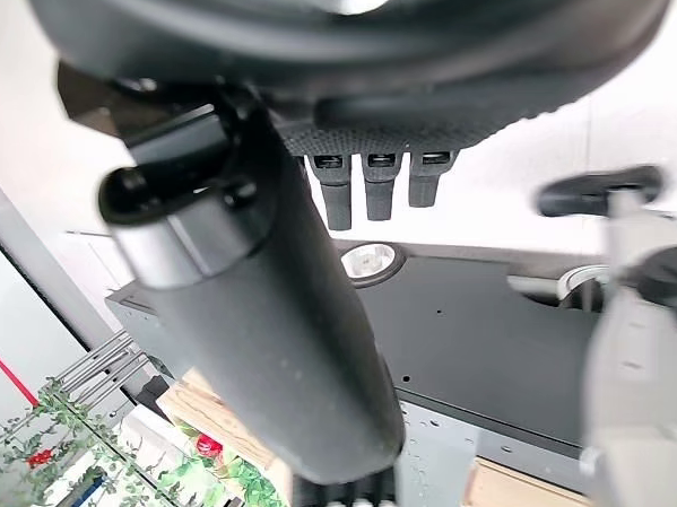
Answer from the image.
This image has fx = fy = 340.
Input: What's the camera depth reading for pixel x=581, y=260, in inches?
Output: 24.0 inches
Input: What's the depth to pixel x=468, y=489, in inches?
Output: 16.2 inches
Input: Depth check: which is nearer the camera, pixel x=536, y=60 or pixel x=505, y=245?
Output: Pixel x=536, y=60
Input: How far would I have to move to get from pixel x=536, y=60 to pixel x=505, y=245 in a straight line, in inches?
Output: 27.1 inches
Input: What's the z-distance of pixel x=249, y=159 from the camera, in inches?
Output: 2.1 inches
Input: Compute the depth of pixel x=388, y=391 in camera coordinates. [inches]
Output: 3.2 inches
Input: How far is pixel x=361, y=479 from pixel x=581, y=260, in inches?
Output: 26.0 inches
